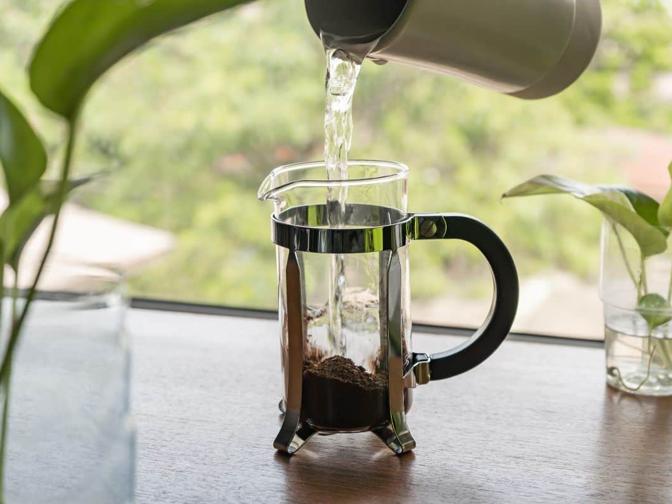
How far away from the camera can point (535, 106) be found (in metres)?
3.12

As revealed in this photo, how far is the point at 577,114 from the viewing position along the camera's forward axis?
317 centimetres

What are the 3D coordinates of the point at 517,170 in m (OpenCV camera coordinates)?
(0.70, -0.32, 3.18)

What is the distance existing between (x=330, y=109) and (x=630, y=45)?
2.75 meters

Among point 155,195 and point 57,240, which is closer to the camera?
point 57,240

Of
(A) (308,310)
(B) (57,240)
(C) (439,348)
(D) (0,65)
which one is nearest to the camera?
(A) (308,310)

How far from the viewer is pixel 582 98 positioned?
318 centimetres

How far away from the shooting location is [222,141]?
11.0 ft

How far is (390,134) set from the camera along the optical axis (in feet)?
10.5

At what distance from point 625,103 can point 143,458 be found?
115 inches

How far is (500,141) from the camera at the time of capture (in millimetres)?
3193

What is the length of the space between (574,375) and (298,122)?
2.59m

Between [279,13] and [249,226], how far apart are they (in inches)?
33.4

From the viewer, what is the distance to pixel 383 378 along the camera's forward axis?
2.06 ft

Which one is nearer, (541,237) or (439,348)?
(439,348)

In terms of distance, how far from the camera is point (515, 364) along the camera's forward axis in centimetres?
82

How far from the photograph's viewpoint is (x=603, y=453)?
64 cm

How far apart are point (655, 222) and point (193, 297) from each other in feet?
9.21

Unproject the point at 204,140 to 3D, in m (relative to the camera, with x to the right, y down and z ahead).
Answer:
(-0.54, -0.45, 3.37)

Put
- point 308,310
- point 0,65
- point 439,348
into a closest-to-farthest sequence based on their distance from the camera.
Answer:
point 308,310 → point 439,348 → point 0,65

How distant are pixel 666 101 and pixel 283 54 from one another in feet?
4.84

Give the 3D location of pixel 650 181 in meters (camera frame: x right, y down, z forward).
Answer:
(1.16, -0.26, 3.04)

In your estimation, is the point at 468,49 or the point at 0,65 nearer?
the point at 468,49
